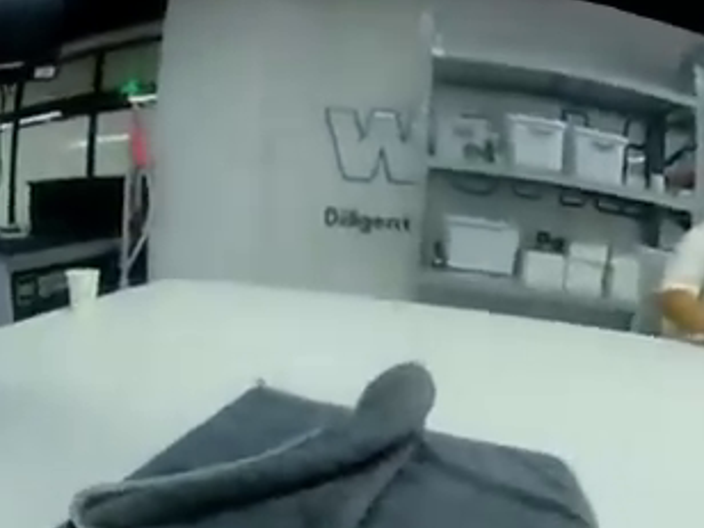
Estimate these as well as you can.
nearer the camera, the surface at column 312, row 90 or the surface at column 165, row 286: The surface at column 165, row 286
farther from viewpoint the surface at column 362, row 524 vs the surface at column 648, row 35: The surface at column 648, row 35
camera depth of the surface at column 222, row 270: 3.0 m
